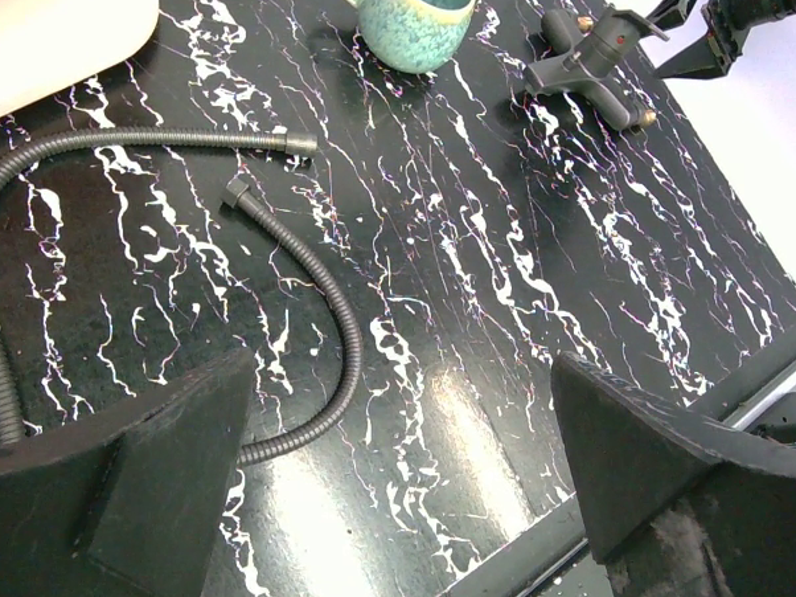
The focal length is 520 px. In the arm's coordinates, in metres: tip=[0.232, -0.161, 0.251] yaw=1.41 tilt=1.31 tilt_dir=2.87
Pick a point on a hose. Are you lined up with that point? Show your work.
Hose: pixel (4, 405)
Where the gripper would land if it went straight down: (273, 453)
Error right in the image ≈ -0.157 m
Error up in the image ≈ 0.017 m
Image right, in the arm's axes = (cos(yaw), sin(yaw)) = (cos(1.41), sin(1.41)) = (0.160, 0.987)
Image up, in the arm's axes = (-sin(yaw), cos(yaw)) = (-0.987, 0.160)
Move = error right × image right + error up × image up = -0.157 × (0.160, 0.987) + 0.017 × (-0.987, 0.160) = (-0.042, -0.152) m
Goal = tip + move = (0.232, -0.161) + (-0.042, -0.152) = (0.190, -0.313) m
Length of the move = √((-0.042)² + (-0.152)²) = 0.158 m
Lined up (within 0.02 m)? 0.158 ≥ 0.02, so no
